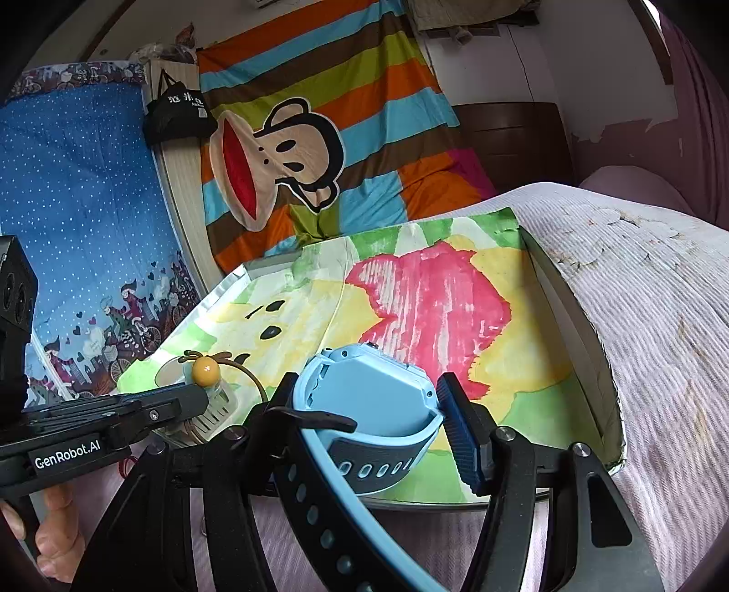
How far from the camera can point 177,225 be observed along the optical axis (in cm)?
99.6

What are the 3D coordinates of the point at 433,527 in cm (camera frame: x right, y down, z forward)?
(2.8, 9.2, 8.8)

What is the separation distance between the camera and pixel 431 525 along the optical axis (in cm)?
8.9

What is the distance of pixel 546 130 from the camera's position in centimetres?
102.1

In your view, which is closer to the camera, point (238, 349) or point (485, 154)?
point (238, 349)

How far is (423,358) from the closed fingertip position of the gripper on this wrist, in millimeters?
64

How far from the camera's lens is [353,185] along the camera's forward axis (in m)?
1.136

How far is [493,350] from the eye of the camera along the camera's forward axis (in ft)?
0.552

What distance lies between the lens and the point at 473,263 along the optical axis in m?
0.237

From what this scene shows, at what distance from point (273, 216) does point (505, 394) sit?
114.3 centimetres

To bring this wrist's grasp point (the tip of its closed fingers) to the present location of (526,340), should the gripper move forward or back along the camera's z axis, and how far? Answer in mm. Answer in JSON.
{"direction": "forward", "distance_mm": 34}

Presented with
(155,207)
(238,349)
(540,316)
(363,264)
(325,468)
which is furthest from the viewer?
(155,207)

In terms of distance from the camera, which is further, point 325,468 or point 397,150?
point 397,150

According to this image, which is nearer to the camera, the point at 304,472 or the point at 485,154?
the point at 304,472

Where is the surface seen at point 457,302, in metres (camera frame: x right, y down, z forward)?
(0.073, -0.004, 0.216)

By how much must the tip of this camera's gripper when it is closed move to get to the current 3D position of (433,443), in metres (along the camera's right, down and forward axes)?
(0.034, 0.034, 0.001)

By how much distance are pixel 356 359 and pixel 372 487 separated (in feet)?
0.167

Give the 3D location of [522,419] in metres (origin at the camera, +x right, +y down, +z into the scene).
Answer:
(0.082, 0.059, 0.123)

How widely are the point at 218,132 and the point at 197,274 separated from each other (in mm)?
729

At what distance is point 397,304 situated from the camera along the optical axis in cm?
23.6

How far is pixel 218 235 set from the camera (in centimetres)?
118.0

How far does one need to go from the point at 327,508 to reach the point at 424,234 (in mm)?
259

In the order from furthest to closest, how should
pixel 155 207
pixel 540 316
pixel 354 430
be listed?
1. pixel 155 207
2. pixel 540 316
3. pixel 354 430

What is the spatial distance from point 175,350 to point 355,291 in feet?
0.649

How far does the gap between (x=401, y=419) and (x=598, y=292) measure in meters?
0.175

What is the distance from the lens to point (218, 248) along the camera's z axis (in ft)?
3.916

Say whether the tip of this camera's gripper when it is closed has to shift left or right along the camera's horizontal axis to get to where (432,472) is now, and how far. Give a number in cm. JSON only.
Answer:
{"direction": "right", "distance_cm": 3.1}
